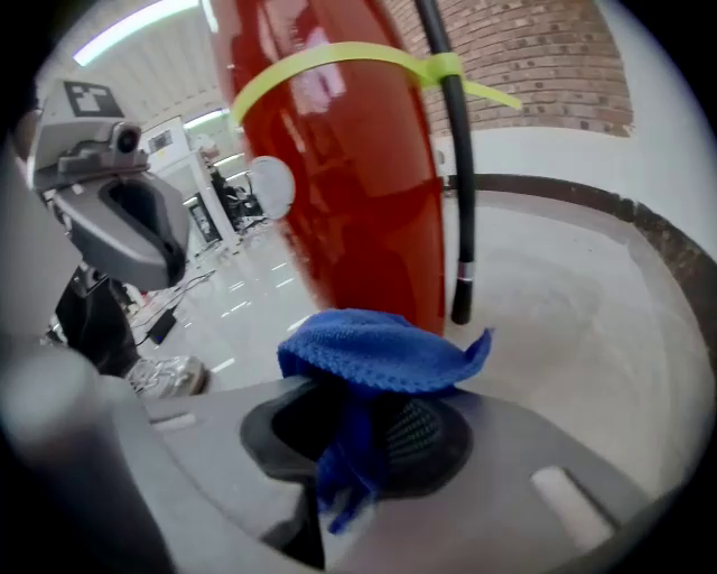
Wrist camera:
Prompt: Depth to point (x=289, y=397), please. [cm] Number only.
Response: 6.2

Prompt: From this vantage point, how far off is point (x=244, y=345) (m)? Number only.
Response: 0.223

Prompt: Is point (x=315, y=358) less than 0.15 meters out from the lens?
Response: Yes.

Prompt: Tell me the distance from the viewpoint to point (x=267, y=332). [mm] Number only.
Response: 237

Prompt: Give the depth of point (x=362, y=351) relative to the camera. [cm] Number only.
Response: 8.8

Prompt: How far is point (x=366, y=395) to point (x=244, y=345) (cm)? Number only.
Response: 22.6

